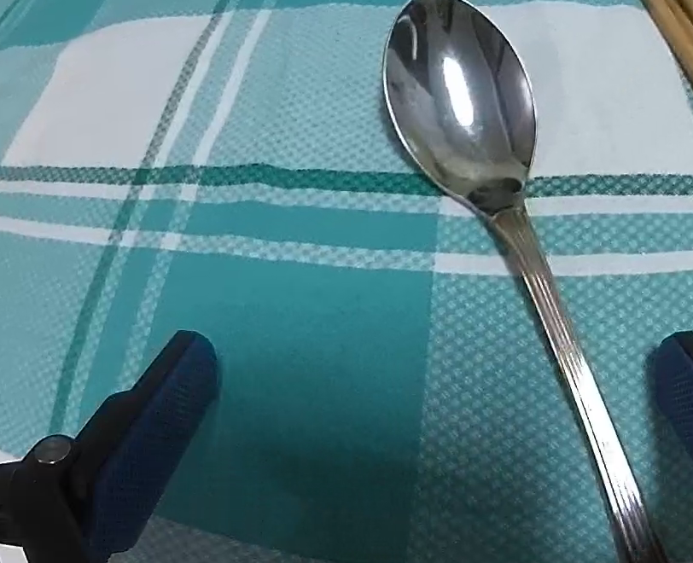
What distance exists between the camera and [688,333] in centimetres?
9.4

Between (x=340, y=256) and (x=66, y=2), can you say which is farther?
(x=66, y=2)

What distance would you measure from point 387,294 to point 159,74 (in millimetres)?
124

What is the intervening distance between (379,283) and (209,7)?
143mm

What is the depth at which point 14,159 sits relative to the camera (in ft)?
0.58

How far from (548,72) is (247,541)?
0.15 m

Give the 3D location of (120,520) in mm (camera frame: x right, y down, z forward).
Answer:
(-38, 41, 76)

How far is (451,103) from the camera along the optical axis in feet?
0.40

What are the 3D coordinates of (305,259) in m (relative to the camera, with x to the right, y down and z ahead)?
(-0.010, -0.005, 0.133)

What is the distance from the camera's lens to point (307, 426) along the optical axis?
0.12 m

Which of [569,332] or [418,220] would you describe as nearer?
[569,332]

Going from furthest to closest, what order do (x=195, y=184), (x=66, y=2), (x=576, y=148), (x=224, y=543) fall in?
1. (x=66, y=2)
2. (x=195, y=184)
3. (x=576, y=148)
4. (x=224, y=543)

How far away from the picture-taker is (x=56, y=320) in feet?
0.46

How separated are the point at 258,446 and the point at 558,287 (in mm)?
78

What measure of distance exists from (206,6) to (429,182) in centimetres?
13.0

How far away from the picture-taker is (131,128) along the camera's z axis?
0.17 meters

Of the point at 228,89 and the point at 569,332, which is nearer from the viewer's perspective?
the point at 569,332

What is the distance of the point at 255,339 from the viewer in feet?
0.42

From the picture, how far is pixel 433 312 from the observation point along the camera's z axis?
121mm

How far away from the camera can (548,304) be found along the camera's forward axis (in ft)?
0.37

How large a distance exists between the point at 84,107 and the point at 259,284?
0.11m

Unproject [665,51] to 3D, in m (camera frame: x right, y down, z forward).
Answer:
(0.103, -0.073, 0.136)

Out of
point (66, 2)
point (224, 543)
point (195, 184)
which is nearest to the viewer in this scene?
point (224, 543)
